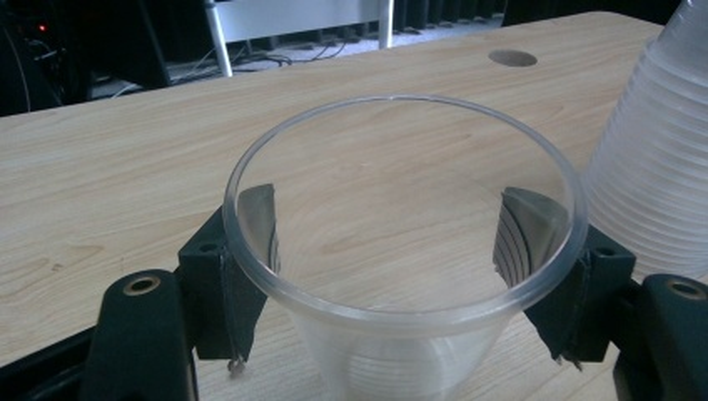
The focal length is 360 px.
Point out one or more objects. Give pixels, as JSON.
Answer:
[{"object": "clear cup", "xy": [401, 251]}]

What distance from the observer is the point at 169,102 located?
0.320 m

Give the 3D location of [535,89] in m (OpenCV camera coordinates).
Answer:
(0.167, -0.103, 0.332)

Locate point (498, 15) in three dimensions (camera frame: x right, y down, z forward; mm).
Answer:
(925, -1188, 2311)

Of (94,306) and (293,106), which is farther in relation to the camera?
(293,106)

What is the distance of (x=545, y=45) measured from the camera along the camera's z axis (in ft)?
1.364

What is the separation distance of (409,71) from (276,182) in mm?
298

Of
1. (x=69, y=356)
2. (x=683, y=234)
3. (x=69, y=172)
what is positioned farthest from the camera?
(x=69, y=172)

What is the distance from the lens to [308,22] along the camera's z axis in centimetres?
156.6

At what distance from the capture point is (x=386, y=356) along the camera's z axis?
7.2 centimetres

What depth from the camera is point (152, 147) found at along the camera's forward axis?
26.7 cm

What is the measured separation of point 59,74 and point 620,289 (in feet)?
5.639

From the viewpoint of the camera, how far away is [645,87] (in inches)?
5.74

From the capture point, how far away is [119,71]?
1519mm

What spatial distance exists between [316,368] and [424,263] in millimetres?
69

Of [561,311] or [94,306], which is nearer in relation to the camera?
[561,311]

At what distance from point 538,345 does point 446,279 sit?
0.045 m

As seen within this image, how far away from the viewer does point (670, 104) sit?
0.136 meters
